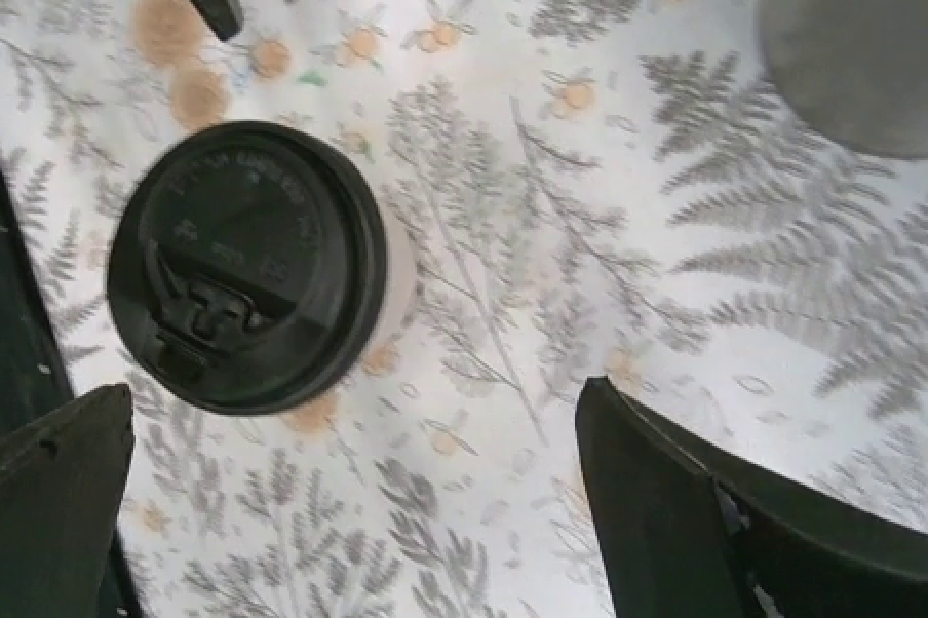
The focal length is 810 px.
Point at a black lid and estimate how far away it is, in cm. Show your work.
Pixel: (249, 261)
Endpoints: (203, 407), (295, 131)
Apparent size = √((295 - 203)² + (407 - 131)²) = 291 px
Physical size ≈ 8.6 cm
Depth = focal length × physical size / apparent size = 810 × 8.6 / 291 = 23.9 cm
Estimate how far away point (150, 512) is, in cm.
38.3
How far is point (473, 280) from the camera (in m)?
0.332
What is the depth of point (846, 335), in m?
0.287
